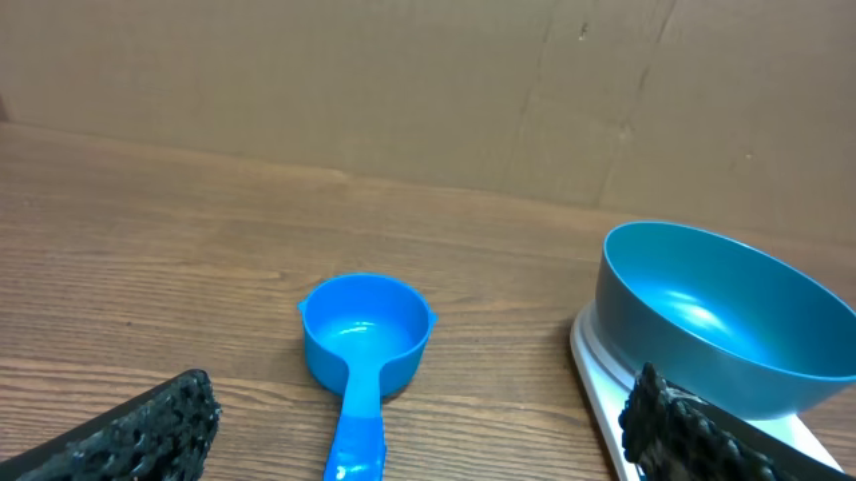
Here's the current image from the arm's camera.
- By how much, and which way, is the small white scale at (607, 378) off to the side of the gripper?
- 12.8 centimeters to the right
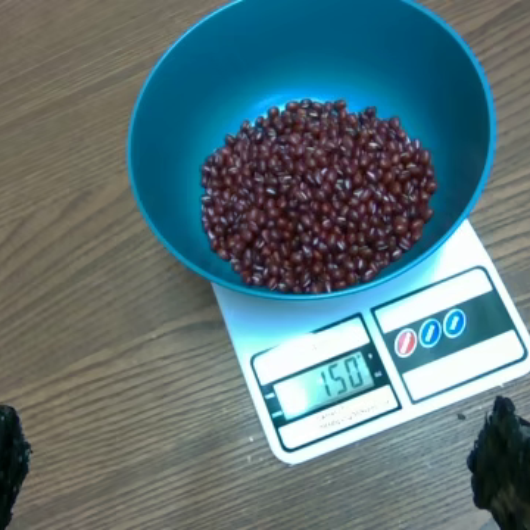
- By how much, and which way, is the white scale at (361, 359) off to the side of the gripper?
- 5.7 centimeters to the right
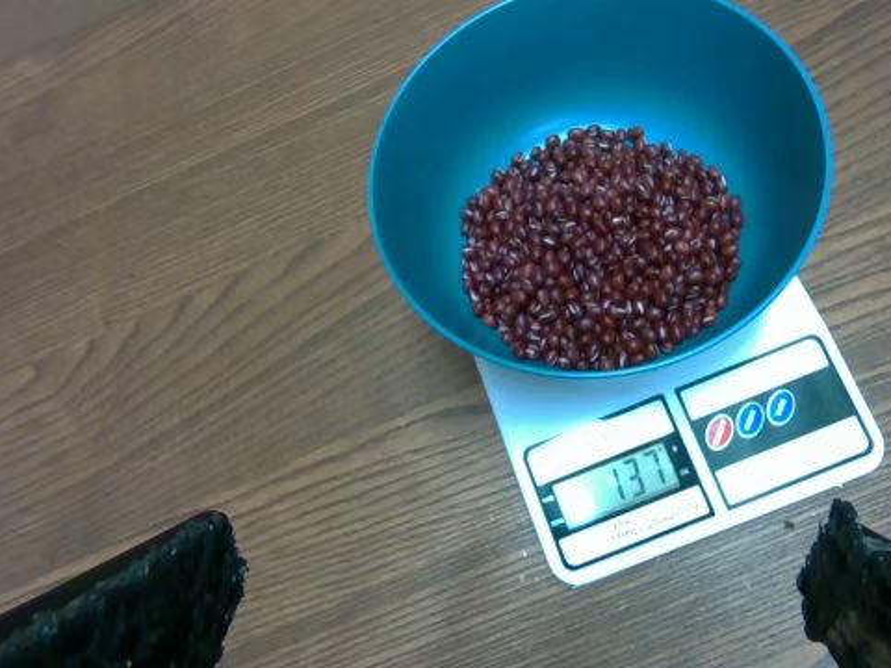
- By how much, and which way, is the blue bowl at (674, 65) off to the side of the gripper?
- 6.1 centimeters to the right
